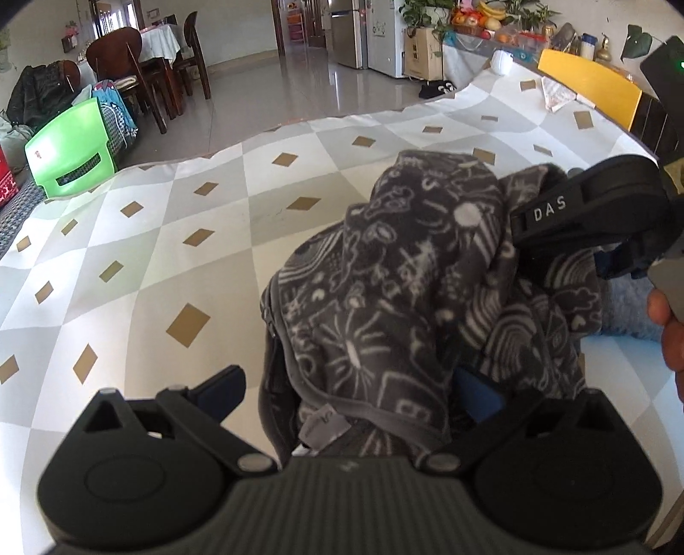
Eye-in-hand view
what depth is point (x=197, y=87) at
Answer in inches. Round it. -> around 92 in
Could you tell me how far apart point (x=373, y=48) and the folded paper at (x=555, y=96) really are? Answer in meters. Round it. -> around 2.13 m
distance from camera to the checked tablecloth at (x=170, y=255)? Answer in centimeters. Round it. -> around 43 cm
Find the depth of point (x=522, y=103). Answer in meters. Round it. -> around 0.62 m
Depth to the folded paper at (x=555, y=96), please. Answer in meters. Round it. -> around 0.53 m
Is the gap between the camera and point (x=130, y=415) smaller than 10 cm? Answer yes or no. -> yes
